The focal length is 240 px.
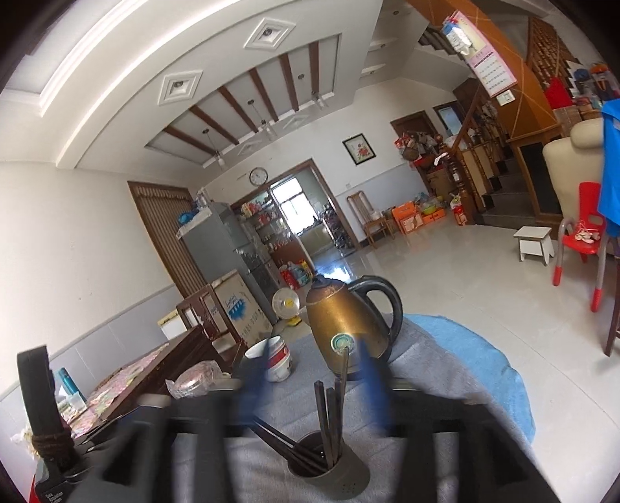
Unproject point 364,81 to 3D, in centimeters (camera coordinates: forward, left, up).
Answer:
(386.8, -106.0, 343.6)

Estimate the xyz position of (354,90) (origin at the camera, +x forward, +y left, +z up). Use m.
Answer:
(3.667, -0.791, 2.990)

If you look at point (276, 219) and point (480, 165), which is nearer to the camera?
point (480, 165)

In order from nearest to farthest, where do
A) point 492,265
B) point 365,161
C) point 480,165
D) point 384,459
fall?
1. point 384,459
2. point 492,265
3. point 480,165
4. point 365,161

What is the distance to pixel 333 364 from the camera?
487 mm

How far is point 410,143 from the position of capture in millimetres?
4292

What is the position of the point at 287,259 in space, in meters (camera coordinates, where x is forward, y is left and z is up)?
(4.775, 0.442, -0.162)

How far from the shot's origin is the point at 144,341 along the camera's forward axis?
1.601m

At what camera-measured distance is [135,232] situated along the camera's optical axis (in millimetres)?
2138

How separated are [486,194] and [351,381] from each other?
297.6 cm

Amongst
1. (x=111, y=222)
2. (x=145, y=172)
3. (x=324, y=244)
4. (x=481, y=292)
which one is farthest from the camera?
(x=324, y=244)

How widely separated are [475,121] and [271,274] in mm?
3833

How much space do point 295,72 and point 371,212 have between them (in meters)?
2.851

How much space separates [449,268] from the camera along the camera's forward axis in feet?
6.425

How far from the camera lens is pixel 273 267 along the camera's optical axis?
4163mm

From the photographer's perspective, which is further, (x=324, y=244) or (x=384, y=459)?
(x=324, y=244)

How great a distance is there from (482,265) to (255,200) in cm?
420.1

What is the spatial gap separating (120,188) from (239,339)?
2.276 metres

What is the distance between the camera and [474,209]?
2.532m

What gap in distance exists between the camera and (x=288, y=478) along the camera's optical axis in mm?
272

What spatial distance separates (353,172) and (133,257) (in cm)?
400.9

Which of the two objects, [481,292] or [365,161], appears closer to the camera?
[481,292]

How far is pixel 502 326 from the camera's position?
961 mm
